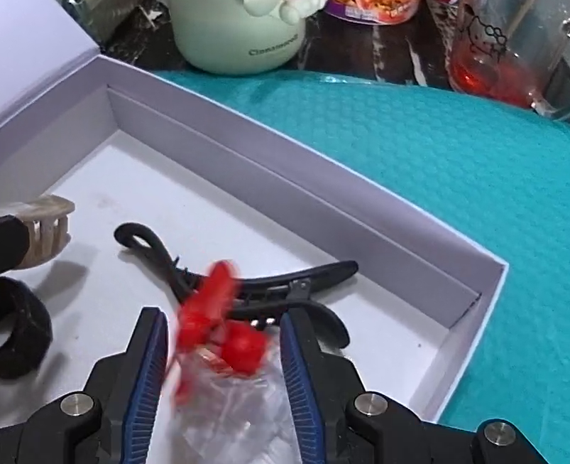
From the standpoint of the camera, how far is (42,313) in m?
0.17

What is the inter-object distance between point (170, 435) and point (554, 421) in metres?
0.17

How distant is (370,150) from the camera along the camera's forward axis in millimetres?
232

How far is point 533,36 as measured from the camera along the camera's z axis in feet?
0.69

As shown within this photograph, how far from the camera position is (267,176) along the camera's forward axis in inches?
7.44

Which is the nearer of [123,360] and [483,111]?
[123,360]

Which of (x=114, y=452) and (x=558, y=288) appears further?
(x=558, y=288)

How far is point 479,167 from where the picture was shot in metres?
0.23

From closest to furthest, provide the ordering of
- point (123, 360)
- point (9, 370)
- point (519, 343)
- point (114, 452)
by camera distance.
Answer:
point (114, 452), point (123, 360), point (9, 370), point (519, 343)

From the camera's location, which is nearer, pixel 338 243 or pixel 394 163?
pixel 338 243

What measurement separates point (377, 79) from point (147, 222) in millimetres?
192

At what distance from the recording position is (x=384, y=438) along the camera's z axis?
7.2 centimetres

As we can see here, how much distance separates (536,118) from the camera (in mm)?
241

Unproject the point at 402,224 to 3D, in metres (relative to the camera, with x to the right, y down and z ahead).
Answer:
(0.044, -0.003, 0.158)

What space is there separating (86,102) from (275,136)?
118mm

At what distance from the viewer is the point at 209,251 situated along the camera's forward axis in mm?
201

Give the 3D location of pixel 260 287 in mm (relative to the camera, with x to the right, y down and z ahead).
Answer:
(-10, 22, 171)

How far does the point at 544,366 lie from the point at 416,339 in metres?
0.07

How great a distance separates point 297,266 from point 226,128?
0.07m

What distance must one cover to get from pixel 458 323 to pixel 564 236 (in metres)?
0.09

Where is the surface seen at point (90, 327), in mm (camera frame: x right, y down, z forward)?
(-86, 44, 178)

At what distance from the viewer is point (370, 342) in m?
0.18

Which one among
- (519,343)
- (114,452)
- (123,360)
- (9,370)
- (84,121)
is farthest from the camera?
(84,121)
